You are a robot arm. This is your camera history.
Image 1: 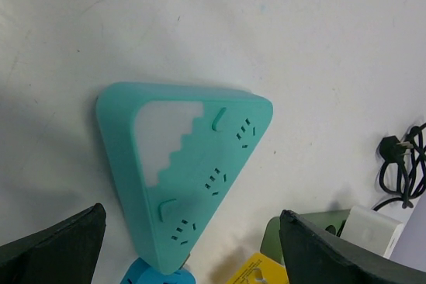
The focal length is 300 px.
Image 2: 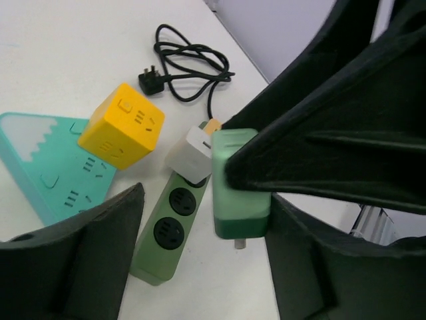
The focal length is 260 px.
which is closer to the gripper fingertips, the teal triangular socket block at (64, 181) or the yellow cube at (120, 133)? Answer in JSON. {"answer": "yellow cube"}
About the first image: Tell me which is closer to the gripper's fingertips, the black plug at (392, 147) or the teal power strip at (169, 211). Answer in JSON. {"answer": "teal power strip"}
